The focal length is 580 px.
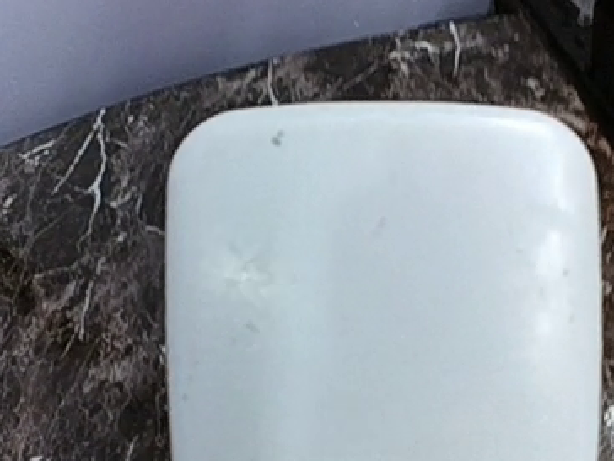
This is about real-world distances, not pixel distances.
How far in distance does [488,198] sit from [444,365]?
0.020 metres

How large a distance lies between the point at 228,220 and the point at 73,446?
0.287 m

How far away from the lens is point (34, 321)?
1.217 ft

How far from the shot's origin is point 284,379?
0.063 m

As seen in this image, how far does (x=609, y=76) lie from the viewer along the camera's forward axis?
357 millimetres

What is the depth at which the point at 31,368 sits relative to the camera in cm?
34.3

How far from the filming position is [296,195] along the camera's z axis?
66 millimetres

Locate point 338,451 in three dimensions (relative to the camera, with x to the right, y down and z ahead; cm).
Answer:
(0.3, 2.4, 6.1)

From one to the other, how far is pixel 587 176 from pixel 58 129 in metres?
0.574

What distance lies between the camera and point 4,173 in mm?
526

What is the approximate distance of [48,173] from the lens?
19.58 inches

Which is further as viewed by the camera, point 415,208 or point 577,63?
point 577,63

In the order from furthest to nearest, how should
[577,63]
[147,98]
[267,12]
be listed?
[267,12] > [147,98] > [577,63]

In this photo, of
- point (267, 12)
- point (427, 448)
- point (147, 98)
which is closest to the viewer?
point (427, 448)

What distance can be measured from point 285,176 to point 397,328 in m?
0.021

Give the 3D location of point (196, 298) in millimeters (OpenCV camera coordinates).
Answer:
(-13, 8, 66)

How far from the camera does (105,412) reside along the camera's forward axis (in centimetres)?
30.5

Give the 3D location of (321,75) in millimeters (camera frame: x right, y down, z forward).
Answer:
(11, -132, 482)

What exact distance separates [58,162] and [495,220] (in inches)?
20.19

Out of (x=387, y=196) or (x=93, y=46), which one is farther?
(x=93, y=46)

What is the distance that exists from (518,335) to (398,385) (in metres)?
0.015

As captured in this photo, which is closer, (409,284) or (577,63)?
(409,284)

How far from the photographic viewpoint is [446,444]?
60mm
